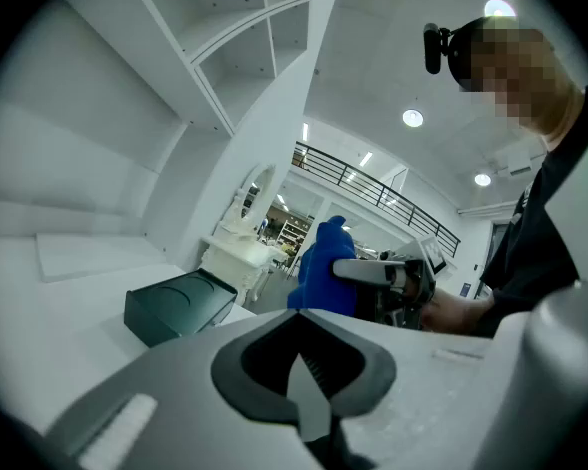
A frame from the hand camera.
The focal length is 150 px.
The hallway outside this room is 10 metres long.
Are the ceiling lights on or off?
The ceiling lights are on.
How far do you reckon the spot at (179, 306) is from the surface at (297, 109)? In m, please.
1.84
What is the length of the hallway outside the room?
The hallway is 10 metres long.
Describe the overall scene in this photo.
A person in dark clothing stands at a pale surface in a bright, white room, with a hand-held gripper device and a bright blue item in front of them. A dark green box-like object sits to the left near white shelving. In the background there is a white dressing table with a mirror and an upper level with a dark railing.
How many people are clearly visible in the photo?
Just one
